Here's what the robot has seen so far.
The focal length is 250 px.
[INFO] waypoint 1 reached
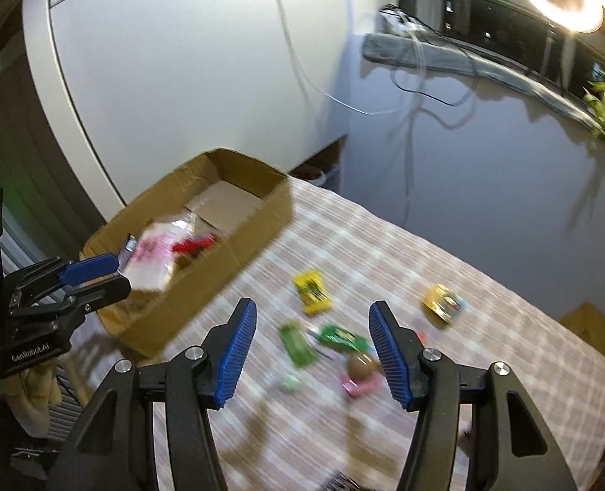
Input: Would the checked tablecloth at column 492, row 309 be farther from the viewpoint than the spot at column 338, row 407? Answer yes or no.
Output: yes
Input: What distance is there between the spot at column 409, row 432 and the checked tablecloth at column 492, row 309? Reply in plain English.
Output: Taking depth into account, the spot at column 409, row 432 and the checked tablecloth at column 492, row 309 are 15.9 centimetres apart.
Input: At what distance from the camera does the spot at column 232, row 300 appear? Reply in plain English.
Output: The distance from the camera to the spot at column 232, row 300 comes out to 25.5 centimetres.
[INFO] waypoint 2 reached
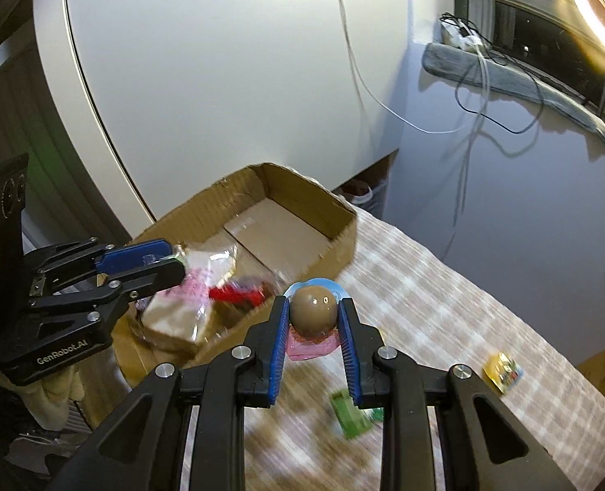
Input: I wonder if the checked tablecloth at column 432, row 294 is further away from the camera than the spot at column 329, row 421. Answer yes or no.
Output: yes
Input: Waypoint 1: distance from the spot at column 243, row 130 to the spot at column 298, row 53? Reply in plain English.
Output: The actual distance between the spot at column 243, row 130 and the spot at column 298, row 53 is close to 20.6 centimetres.
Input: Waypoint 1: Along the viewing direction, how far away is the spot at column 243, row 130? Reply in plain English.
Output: The camera sees the spot at column 243, row 130 at a depth of 43.5 centimetres.
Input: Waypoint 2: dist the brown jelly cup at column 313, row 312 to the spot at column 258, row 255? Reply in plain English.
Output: The 3D distance between the brown jelly cup at column 313, row 312 and the spot at column 258, row 255 comes to 17.8 centimetres.
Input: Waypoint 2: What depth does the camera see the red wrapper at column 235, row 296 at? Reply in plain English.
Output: Seen from the camera, the red wrapper at column 235, row 296 lies at a depth of 19.1 centimetres.
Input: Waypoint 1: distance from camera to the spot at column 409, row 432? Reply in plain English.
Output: In camera coordinates, the spot at column 409, row 432 has a depth of 15.7 centimetres.
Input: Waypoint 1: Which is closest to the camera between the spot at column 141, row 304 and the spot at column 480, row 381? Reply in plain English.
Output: In the comparison between the spot at column 141, row 304 and the spot at column 480, row 381, the closer to the camera is the spot at column 480, row 381.
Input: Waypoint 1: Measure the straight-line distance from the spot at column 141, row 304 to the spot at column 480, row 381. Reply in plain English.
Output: The Euclidean distance from the spot at column 141, row 304 to the spot at column 480, row 381 measures 29.4 centimetres.
